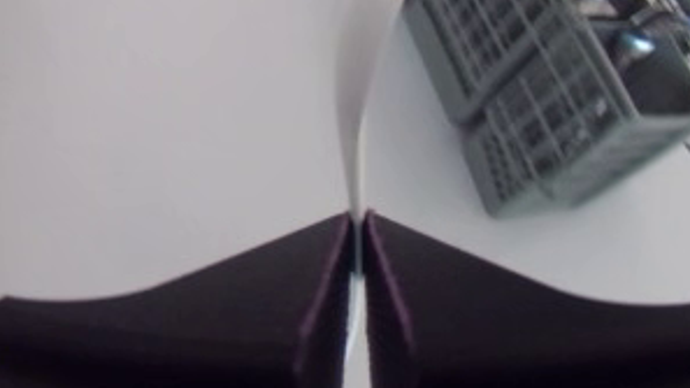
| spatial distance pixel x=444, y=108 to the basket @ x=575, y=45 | 114 mm |
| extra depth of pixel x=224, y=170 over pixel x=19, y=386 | 215 mm |
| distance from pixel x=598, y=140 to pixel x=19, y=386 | 225 mm |
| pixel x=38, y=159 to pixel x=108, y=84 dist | 55 mm |
